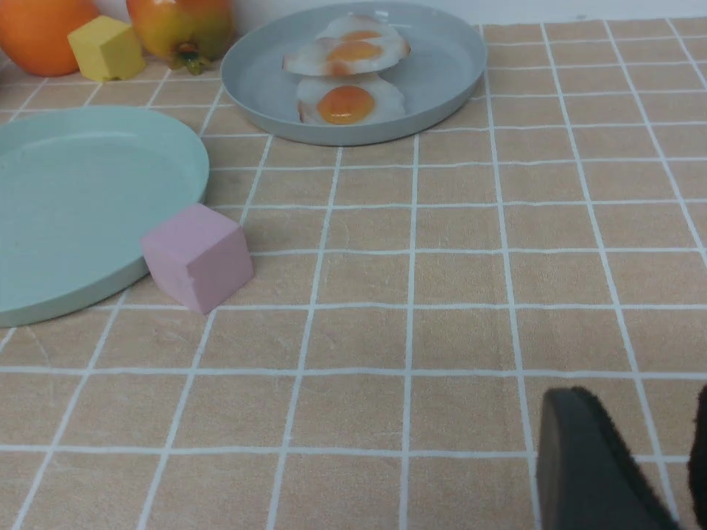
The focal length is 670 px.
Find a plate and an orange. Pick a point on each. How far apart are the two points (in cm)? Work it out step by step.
Plate: pixel (435, 76), depth: about 48.2 cm
Orange: pixel (35, 23), depth: about 49.5 cm
Gap in the image plane: about 29.7 cm
Depth gap = 49.5 - 48.2 = 1.3 cm
Straight-line distance = sqrt(gap in the image plane^2 + depth gap^2) = sqrt(29.7^2 + 1.3^2) = 29.7 cm
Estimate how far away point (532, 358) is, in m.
0.294
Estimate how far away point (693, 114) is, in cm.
42.6
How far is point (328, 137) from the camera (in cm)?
42.0
